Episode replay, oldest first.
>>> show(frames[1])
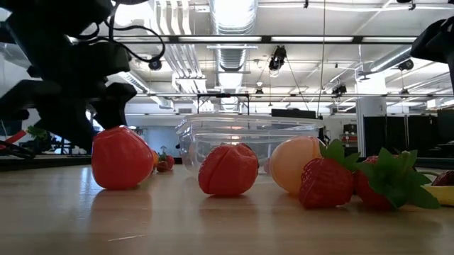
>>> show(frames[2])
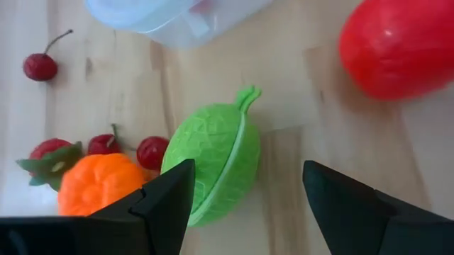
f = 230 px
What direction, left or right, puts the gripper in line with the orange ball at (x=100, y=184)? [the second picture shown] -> Left, I think.
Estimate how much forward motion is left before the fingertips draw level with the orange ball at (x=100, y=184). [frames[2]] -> Roughly 1.5 cm ahead of the tips.
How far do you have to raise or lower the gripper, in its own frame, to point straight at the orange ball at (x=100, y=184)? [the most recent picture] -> Nudge it 1.9 cm down.
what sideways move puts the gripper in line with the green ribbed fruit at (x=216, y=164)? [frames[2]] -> I'd say 1.6 cm left.
